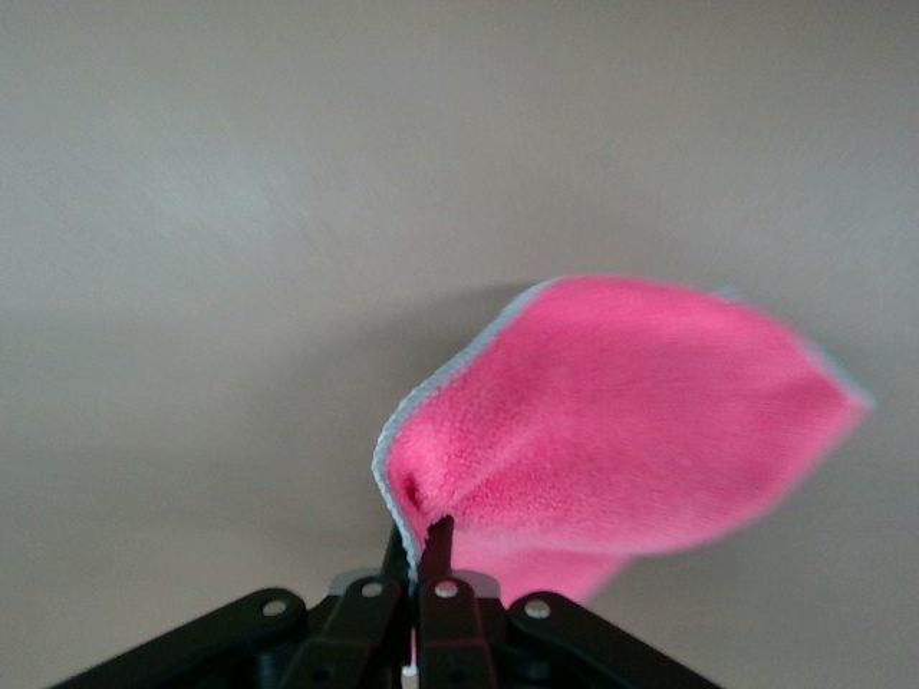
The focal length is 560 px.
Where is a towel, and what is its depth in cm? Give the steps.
Pixel: (626, 419)
Endpoints: (546, 282), (671, 552)
Size in pixels = √((671 - 546)² + (552 - 282)²) = 298 px
Physical size ≈ 13.0 cm
Distance = focal length × physical size / size in pixels = 560 × 13.0 / 298 = 24.4 cm
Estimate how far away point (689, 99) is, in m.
0.255
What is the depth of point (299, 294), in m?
0.268
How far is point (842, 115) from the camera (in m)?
0.255
